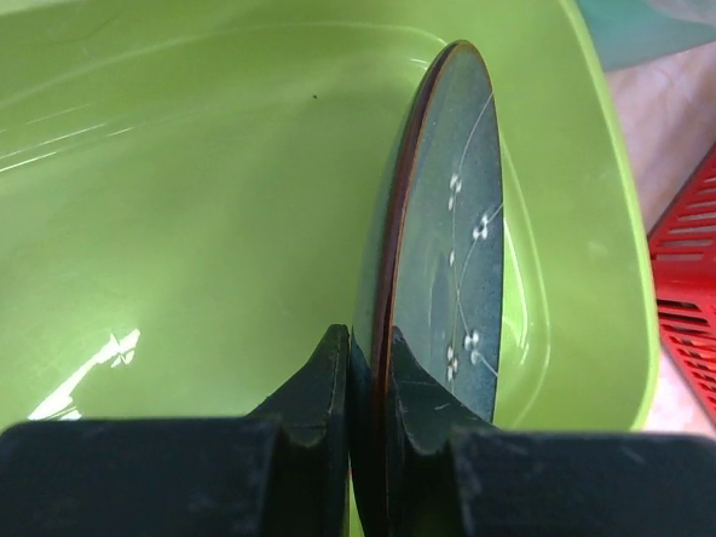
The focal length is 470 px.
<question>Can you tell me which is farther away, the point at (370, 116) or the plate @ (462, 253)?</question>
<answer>The point at (370, 116) is the more distant one.</answer>
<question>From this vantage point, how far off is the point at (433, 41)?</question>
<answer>I'd say 25.9 cm.</answer>
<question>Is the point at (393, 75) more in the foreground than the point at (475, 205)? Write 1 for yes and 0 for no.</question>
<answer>0</answer>
